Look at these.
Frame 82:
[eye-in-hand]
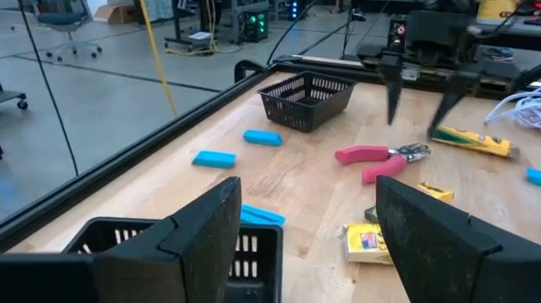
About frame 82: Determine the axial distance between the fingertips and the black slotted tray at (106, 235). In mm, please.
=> 107 mm ahead.
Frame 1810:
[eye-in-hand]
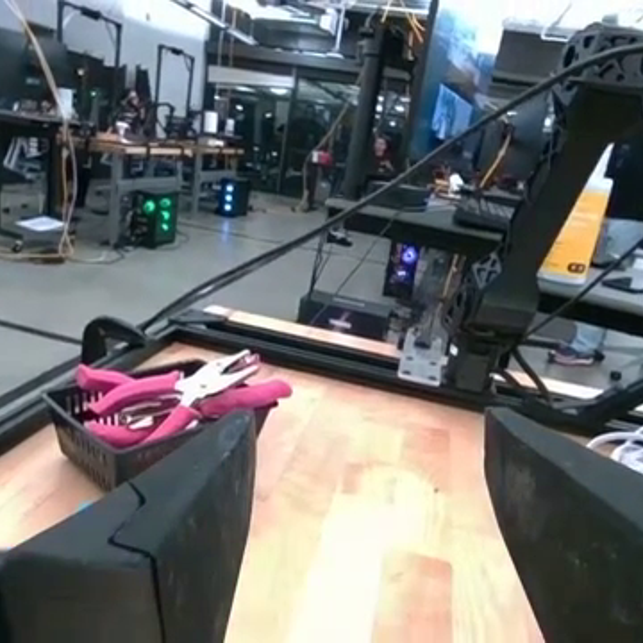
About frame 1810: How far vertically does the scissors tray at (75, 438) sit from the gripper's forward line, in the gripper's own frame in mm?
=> Approximately 164 mm down.
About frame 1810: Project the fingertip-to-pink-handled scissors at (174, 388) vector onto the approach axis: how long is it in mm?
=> Roughly 313 mm ahead of the tips.
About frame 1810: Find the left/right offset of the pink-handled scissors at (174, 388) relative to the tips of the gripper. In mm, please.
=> Roughly 119 mm left.
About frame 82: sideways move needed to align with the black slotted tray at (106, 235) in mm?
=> For the black slotted tray at (106, 235): 146 mm left.
